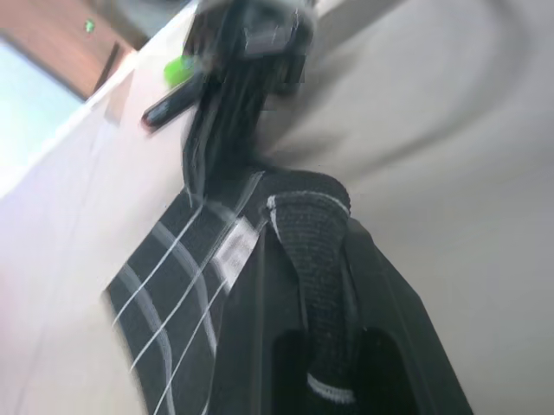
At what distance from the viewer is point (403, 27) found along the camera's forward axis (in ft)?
0.679

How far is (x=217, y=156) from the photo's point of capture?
177mm

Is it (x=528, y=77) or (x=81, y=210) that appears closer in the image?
(x=528, y=77)

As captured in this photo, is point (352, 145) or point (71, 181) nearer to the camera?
point (352, 145)

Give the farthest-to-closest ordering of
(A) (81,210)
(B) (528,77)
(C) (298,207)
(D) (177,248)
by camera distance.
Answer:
(A) (81,210), (D) (177,248), (B) (528,77), (C) (298,207)

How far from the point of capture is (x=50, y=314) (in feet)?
0.972

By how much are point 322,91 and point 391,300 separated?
0.183m

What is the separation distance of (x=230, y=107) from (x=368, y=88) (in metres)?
0.082

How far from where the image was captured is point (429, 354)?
0.057 m

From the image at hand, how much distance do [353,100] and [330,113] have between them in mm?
15

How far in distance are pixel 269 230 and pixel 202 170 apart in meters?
0.112

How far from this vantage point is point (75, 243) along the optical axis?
0.356 meters

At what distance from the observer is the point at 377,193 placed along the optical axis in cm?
15.3

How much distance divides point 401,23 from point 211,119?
0.137m

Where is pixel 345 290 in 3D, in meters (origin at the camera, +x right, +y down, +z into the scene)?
(0.013, 0.015, 0.064)

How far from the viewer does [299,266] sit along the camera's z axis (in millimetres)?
67

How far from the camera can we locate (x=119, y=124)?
499 mm

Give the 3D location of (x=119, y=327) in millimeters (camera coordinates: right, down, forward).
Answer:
(-97, 72, 206)

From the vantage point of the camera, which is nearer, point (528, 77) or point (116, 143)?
point (528, 77)

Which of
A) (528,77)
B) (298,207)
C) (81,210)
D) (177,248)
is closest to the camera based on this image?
(298,207)

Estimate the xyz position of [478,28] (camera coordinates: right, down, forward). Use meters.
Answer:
(0.103, -0.094, 0.172)

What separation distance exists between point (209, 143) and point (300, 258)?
0.121 metres

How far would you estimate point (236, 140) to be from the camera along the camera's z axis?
0.585 feet
